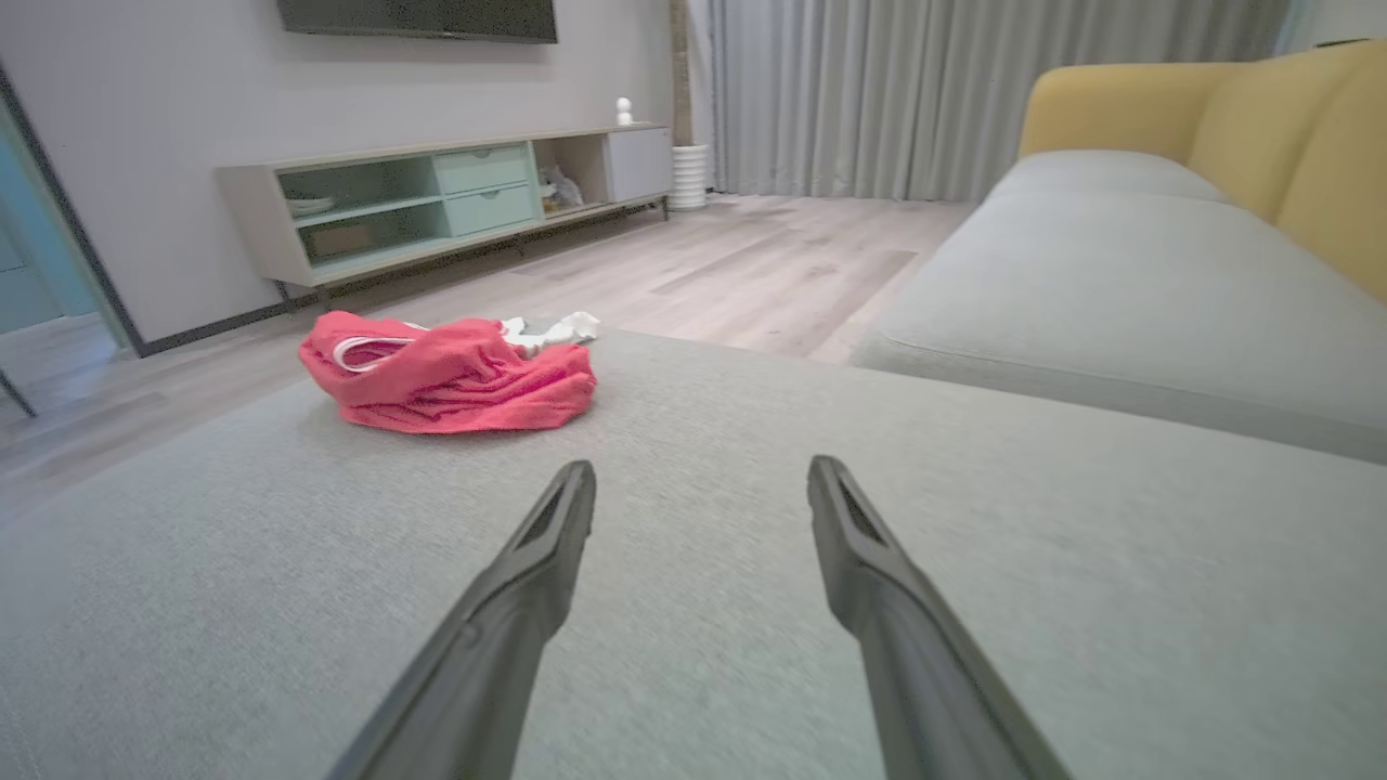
### Which is closer to the camera if you compare the yellow backrest at column 1246, row 107 and the garment at column 449, row 375?
A. the garment B. the yellow backrest
A.

### What length does the garment at column 449, row 375 have?
A. 125 mm B. 197 mm
B.

### Would you mind estimating how wide the garment at column 449, row 375 is?
A. 73 mm B. 49 mm
A.

